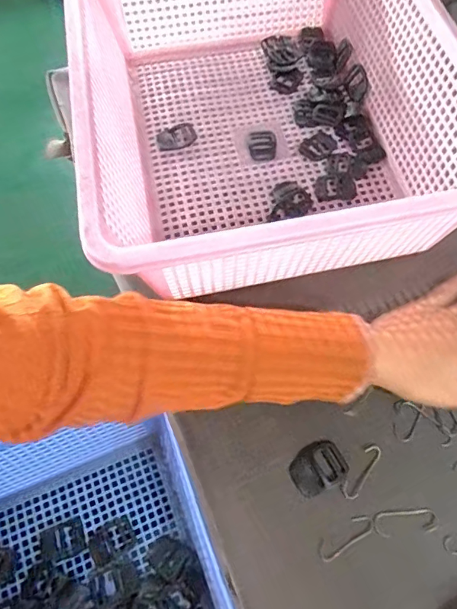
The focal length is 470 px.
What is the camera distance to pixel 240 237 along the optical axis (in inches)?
11.04

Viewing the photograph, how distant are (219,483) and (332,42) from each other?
49.8 cm

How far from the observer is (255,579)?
327 millimetres

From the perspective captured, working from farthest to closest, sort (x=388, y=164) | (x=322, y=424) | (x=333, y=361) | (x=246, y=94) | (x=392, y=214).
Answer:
(x=246, y=94) → (x=388, y=164) → (x=322, y=424) → (x=333, y=361) → (x=392, y=214)

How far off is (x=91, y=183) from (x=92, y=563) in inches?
13.11

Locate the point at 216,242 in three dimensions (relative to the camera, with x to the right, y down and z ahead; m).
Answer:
(-0.007, -0.038, 0.278)

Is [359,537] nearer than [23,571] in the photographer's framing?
Yes

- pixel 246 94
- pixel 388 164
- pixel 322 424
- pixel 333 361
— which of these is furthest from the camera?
pixel 246 94

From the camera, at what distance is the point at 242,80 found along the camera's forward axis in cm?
53.1

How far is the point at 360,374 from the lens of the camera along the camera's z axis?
12.62 inches

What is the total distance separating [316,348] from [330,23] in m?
0.440

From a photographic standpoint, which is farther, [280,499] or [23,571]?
[23,571]

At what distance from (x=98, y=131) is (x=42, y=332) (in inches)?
6.46

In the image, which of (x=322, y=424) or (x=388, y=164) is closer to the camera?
(x=322, y=424)

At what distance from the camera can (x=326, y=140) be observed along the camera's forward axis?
475 millimetres

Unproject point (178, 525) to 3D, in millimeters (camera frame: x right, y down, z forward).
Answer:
(-45, 202, 446)

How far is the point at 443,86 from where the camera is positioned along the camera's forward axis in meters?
0.375

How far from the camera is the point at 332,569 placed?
32.2 centimetres

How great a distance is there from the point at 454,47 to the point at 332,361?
27.6cm

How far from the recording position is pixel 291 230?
0.281 m

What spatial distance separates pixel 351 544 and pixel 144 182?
1.157 feet

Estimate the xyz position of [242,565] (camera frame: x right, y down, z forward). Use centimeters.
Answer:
(1.0, 17.7, 33.1)

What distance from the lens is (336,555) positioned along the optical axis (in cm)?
32.4
